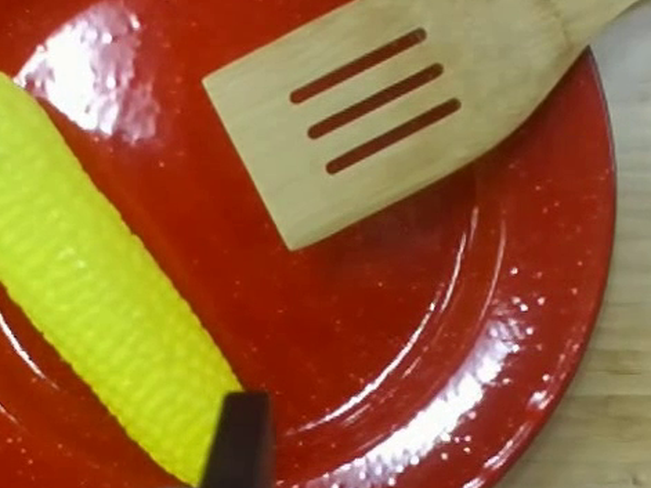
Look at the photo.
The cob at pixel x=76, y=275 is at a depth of 29.7 centimetres.
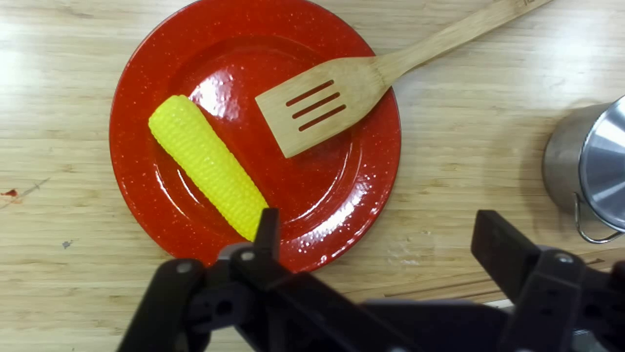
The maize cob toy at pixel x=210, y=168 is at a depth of 29.4 centimetres.
